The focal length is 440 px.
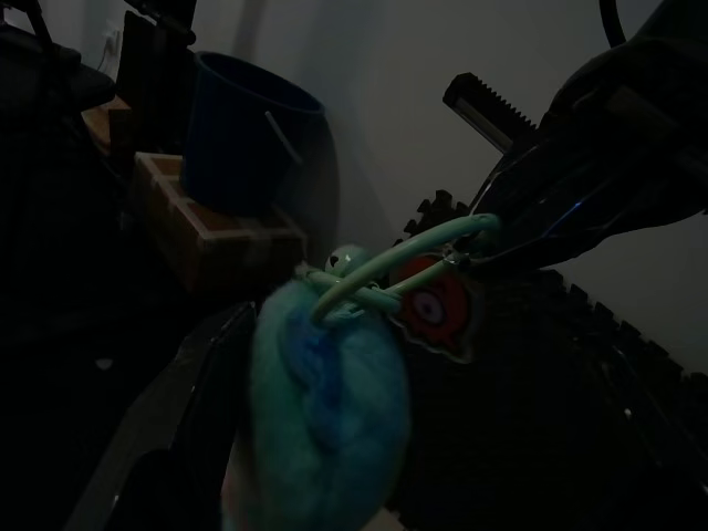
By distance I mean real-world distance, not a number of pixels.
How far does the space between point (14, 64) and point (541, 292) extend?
3.497 feet

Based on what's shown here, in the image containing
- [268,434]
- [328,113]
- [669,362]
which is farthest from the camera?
[328,113]

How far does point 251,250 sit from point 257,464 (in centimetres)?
92.8

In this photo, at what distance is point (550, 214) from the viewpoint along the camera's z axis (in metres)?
0.12

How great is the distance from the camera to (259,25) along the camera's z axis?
3.268 ft

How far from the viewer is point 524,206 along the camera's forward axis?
0.369 ft

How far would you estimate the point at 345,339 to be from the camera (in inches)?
3.75

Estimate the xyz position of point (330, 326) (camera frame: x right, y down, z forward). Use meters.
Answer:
(-0.006, 0.013, 0.095)

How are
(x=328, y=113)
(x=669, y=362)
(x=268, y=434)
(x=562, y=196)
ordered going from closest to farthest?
(x=268, y=434) < (x=562, y=196) < (x=669, y=362) < (x=328, y=113)

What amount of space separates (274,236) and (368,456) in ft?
3.06

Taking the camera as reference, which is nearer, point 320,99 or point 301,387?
point 301,387

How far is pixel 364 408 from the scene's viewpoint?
0.09 meters

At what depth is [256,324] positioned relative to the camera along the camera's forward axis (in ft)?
0.31

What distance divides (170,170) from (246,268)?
0.867ft

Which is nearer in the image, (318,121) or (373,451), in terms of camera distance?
(373,451)

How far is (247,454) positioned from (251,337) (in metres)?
0.02

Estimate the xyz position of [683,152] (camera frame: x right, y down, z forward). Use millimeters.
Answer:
(92, -32, 124)

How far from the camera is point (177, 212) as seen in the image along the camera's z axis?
0.89 meters

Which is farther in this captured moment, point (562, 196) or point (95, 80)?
point (95, 80)

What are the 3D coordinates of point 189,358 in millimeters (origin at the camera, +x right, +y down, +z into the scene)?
(-30, 17, 79)

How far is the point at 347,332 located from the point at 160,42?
108.5 cm

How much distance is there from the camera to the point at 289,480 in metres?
0.09

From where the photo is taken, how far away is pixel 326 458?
0.09 m
